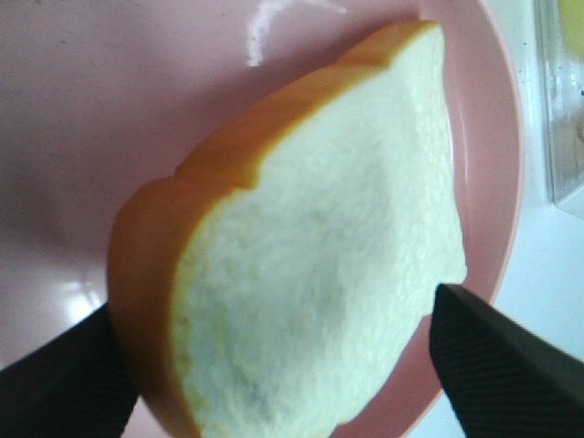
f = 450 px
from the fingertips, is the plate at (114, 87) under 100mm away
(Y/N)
Y.

